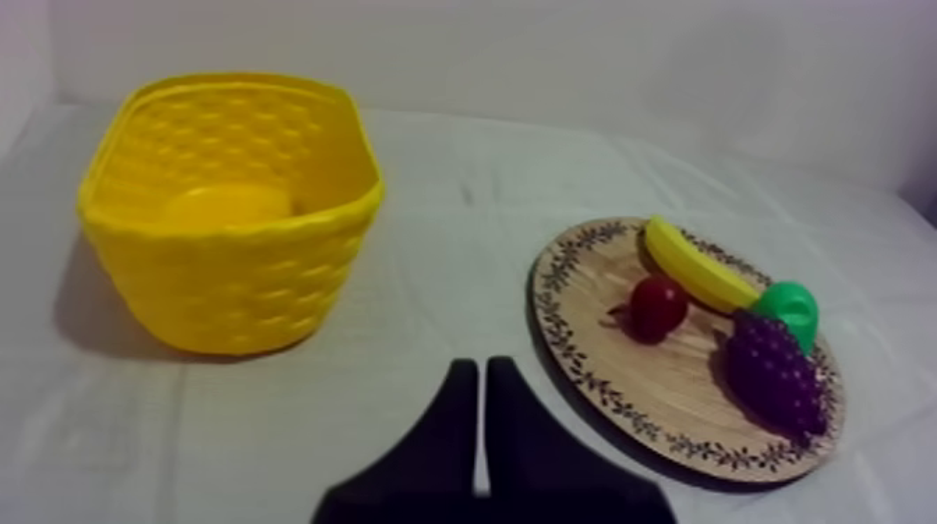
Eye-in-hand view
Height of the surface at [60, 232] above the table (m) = 0.000
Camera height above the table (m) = 0.281
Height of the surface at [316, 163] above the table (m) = 0.044
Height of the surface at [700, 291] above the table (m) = 0.016
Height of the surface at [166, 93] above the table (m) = 0.104
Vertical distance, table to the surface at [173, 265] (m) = 0.093
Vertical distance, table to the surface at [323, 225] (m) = 0.110
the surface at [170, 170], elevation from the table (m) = 0.034
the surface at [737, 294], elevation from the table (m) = 0.028
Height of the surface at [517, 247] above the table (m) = 0.000
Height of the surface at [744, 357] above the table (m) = 0.033
